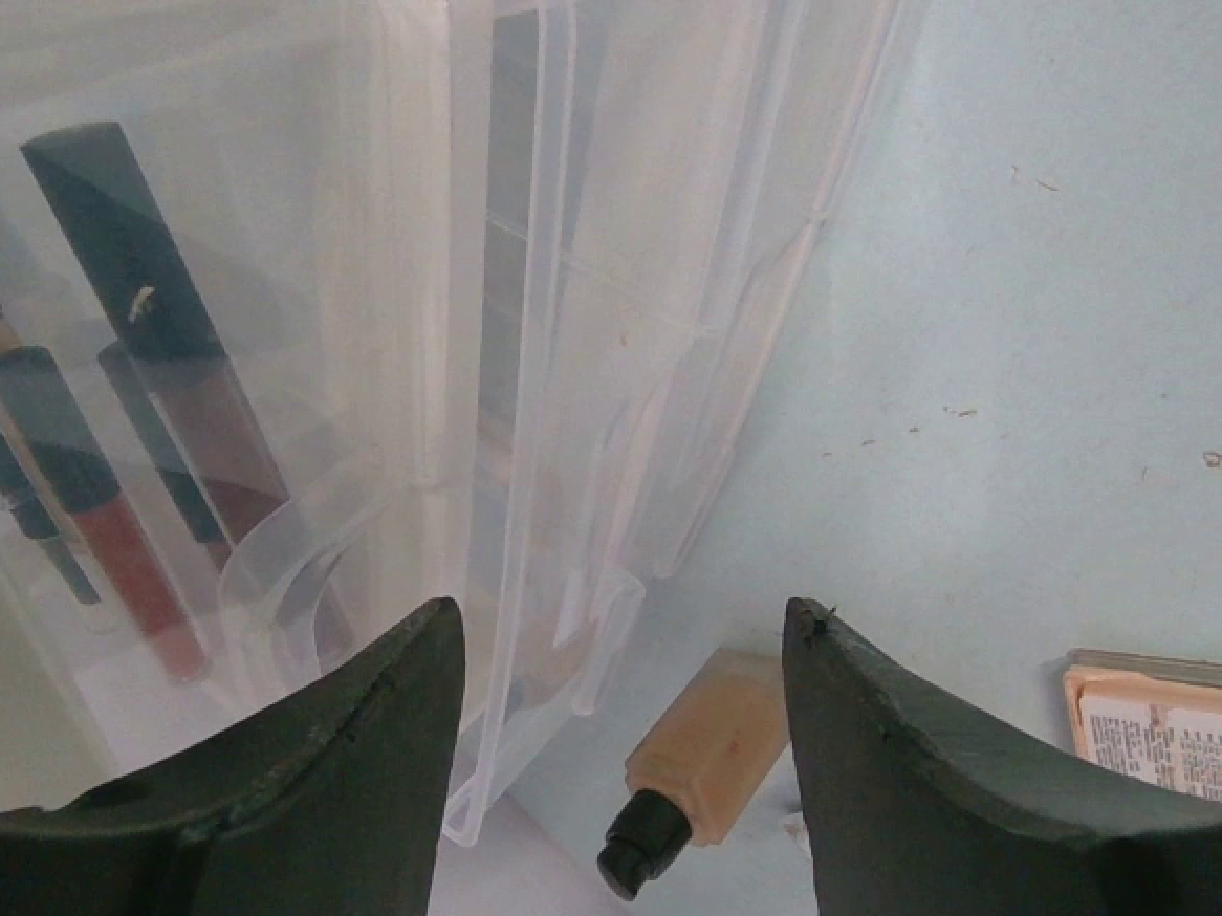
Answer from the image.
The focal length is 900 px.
Judging from the image, the black cap seen at (x=648, y=833) is about 33 millimeters long.
Judging from the image, the beige bottle seen at (x=709, y=749) is about 101 millimeters long.
The direct distance between the black cap seen at (x=648, y=833) and the beige bottle seen at (x=709, y=749) works out to 35 millimeters.
Measured across, the beige bottle seen at (x=709, y=749) comes to 42 millimeters.
Along the camera's viewing axis, the black cap seen at (x=648, y=833) is 296 millimeters out.
Edge to edge, the black cap seen at (x=648, y=833) spans 22 millimeters.
